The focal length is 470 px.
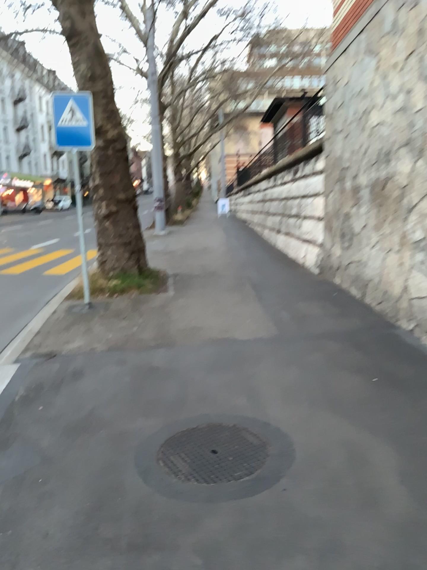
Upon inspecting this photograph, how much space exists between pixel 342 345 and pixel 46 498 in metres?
2.92

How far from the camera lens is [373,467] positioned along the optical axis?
2.59 meters

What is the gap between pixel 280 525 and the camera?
218 centimetres

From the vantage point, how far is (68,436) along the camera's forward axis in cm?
312

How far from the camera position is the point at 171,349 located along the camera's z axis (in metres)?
4.71

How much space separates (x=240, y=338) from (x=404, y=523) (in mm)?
2810

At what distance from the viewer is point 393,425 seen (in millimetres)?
3018

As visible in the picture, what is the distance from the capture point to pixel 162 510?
2.35 m

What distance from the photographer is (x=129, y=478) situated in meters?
2.62

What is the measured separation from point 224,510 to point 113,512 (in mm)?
553

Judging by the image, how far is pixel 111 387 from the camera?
3.87m

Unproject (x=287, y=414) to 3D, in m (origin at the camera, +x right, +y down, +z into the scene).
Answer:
(0.51, 0.93, 3.25)

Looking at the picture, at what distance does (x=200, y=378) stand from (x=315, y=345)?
1.23m

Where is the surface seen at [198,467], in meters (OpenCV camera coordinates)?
(-0.08, 1.06, 2.68)

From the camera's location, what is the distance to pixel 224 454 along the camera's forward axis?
2.80 m

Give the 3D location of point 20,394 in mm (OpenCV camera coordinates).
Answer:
(-1559, 933, 3844)

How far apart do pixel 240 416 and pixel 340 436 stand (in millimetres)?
687
